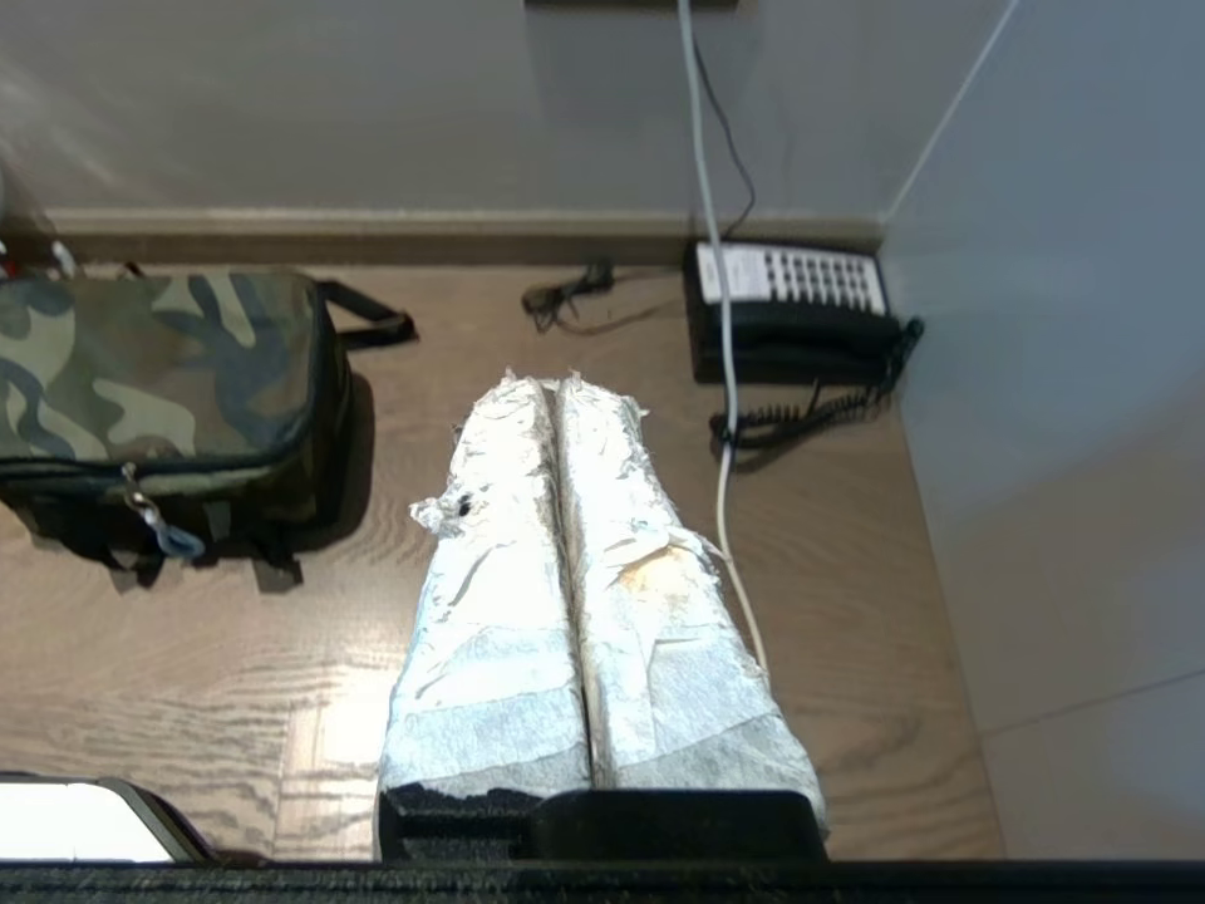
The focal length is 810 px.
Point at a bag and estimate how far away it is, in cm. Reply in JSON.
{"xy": [151, 393], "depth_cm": 67.8}
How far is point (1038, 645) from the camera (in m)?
0.623
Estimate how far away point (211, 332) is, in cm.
70.3
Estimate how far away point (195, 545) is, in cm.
75.2
